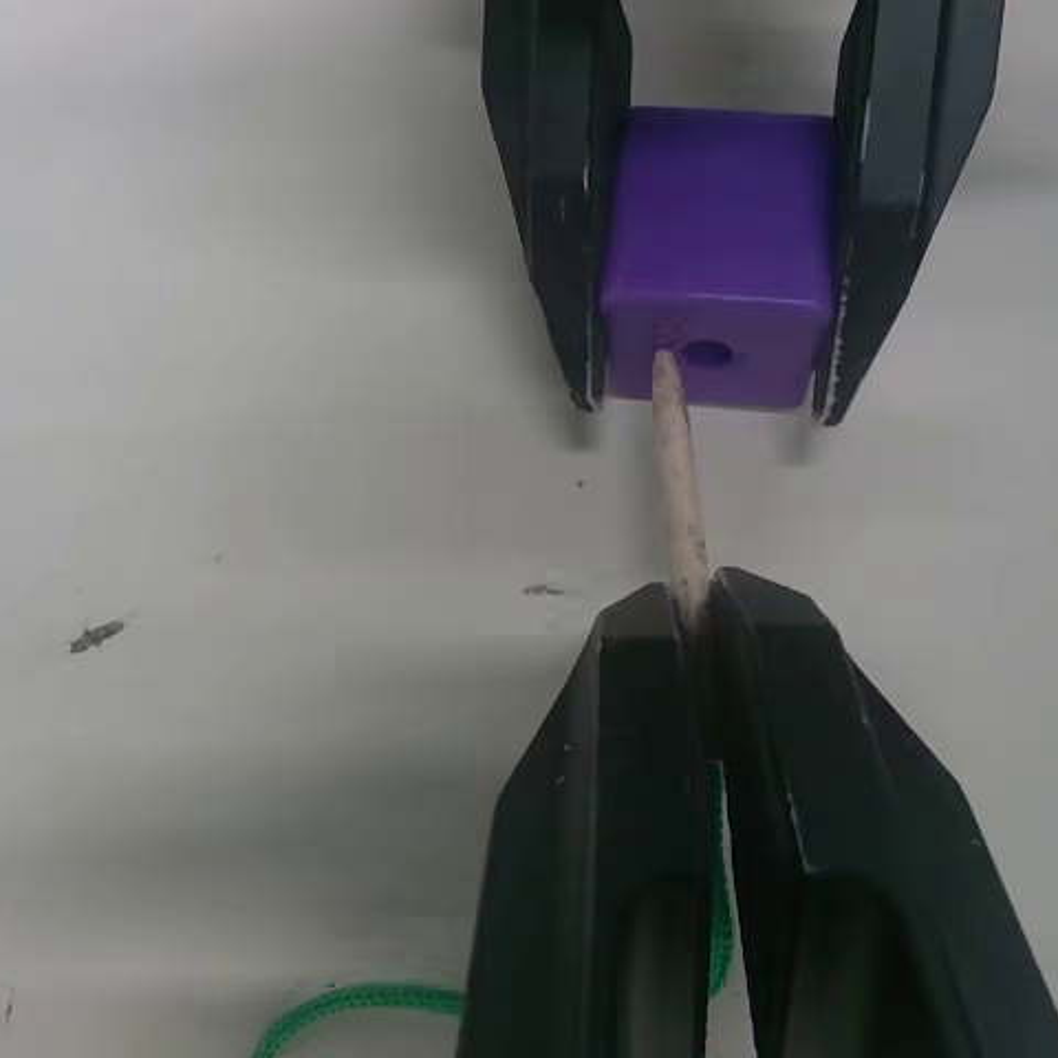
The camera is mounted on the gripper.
Input: Edge to edge, how wide is the purple block seen at column 717, row 276?
Output: Approximately 2.7 centimetres.
